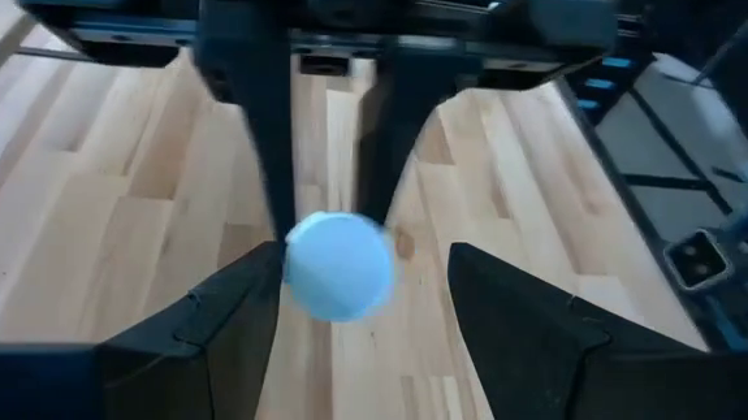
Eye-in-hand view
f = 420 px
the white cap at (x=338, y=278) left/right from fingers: Left: 0.9 centimeters
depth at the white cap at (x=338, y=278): 10.1 centimeters
